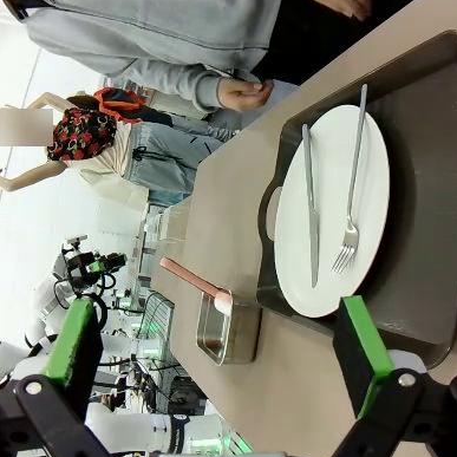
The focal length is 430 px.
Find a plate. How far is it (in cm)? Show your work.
Location: (334, 132)
Edge pixels: (312, 317), (351, 106)
Span in the image = √((351 − 312)² + (317 − 106)²) = 215 px
Physical span ≈ 25.4 cm
Depth = focal length × physical span / span in the image = 430 × 25.4 / 215 = 50.8 cm
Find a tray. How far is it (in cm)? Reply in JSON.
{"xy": [423, 95], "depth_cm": 38.9}
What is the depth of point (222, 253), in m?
0.94
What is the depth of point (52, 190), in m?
4.01
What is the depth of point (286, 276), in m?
0.56
